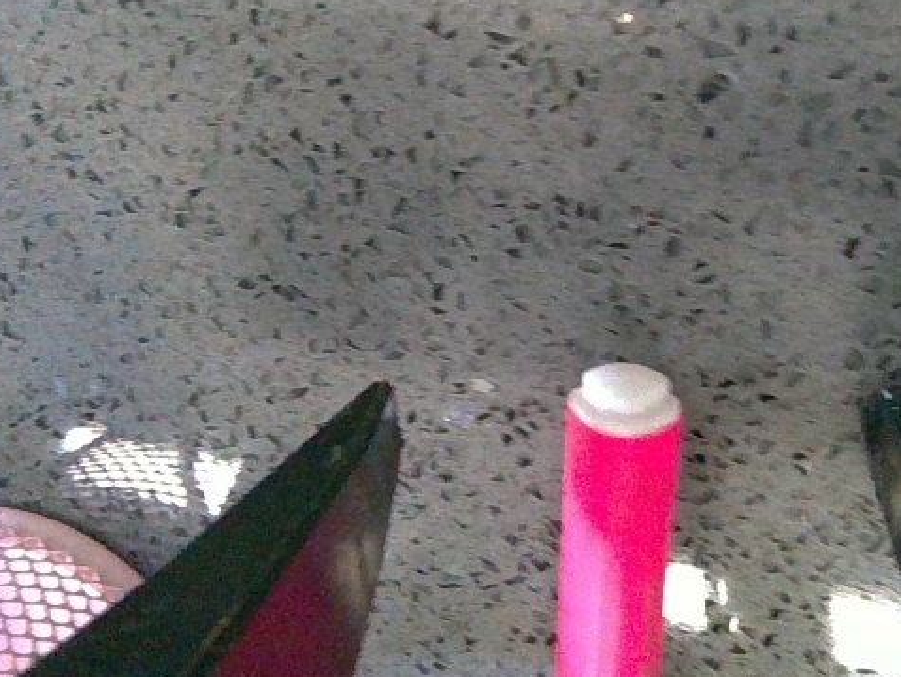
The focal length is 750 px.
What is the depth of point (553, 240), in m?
0.11
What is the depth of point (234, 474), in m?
0.13
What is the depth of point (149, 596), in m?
0.06
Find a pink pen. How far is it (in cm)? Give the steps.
Position in the image: (624, 412)
Opposite edges: (562, 522), (669, 530)
Size in the image = sqrt((669 - 562)**2 + (530 - 522)**2) = 107 px
Physical size ~ 1.5 cm
Depth = focal length * physical size / size in the image = 750 * 1.5 / 107 = 10.5 cm
